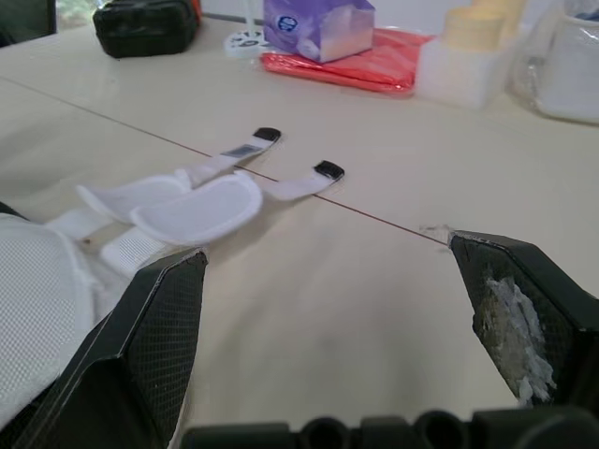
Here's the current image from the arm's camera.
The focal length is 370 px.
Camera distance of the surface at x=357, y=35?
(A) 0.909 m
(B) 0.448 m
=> (B) 0.448 m
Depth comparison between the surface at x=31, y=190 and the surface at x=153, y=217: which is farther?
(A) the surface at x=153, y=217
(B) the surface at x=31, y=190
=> (B) the surface at x=31, y=190
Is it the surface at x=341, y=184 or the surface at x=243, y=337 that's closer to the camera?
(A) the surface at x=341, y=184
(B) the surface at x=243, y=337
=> (B) the surface at x=243, y=337
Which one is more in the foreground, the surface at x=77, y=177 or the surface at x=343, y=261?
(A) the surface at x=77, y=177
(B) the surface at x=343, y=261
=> (B) the surface at x=343, y=261
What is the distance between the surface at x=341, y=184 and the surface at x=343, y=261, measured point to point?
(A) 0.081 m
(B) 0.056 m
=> (A) 0.081 m
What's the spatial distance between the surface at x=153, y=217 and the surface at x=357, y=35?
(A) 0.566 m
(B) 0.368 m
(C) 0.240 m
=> (B) 0.368 m
